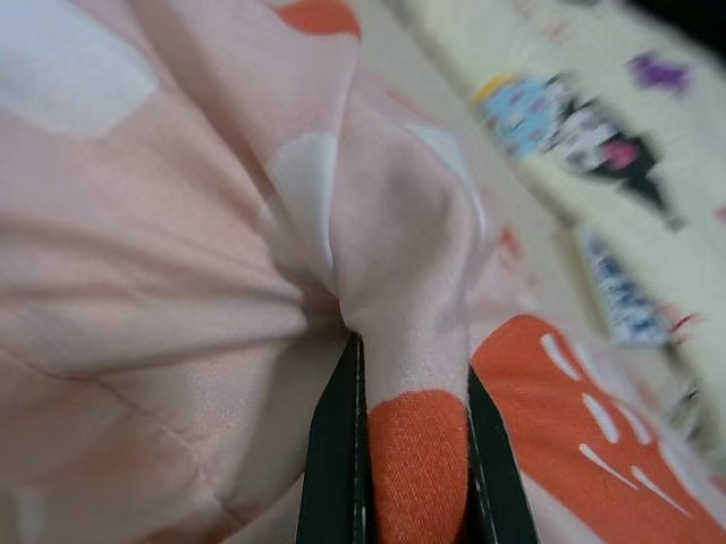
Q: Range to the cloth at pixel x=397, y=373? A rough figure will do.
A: 3 in
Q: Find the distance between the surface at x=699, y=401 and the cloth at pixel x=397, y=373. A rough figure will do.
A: 24 in
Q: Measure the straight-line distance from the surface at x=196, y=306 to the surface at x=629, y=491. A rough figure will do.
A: 5 in
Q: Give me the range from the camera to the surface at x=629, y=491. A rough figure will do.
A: 5 in
